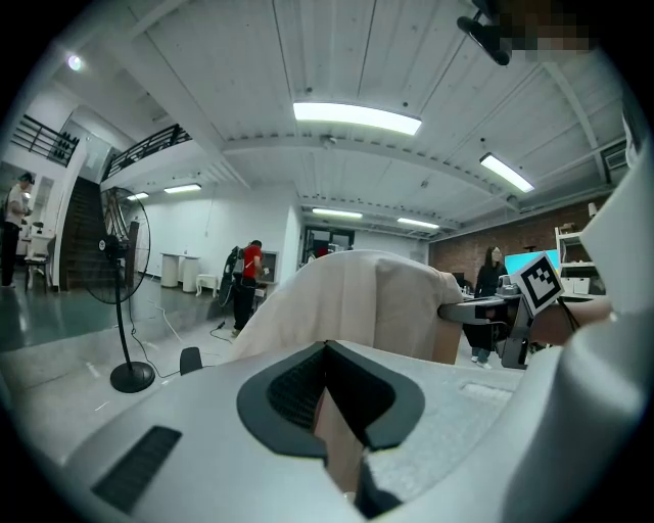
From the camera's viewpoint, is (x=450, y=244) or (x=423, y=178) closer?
(x=423, y=178)

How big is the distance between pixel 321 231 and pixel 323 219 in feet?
1.585

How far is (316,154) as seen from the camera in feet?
7.354

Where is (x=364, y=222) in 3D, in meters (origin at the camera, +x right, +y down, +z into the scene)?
(1.161, -1.221, 4.494)

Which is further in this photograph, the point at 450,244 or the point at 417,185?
the point at 450,244

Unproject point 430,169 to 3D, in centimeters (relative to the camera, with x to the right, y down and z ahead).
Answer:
(157.1, -140.4, 184.4)

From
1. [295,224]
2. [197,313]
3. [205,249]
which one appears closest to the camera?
[197,313]

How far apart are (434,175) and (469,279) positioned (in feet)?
10.250

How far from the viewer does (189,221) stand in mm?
2984

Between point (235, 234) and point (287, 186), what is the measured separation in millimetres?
1540

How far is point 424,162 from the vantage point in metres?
1.842

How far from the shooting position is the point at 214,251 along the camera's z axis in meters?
2.993

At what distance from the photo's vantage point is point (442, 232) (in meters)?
4.183

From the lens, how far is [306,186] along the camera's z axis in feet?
10.878

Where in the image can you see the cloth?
(358, 307)

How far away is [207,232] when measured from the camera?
3.007 meters

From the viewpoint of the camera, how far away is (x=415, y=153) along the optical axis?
1.853 metres

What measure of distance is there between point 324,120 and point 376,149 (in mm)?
1019
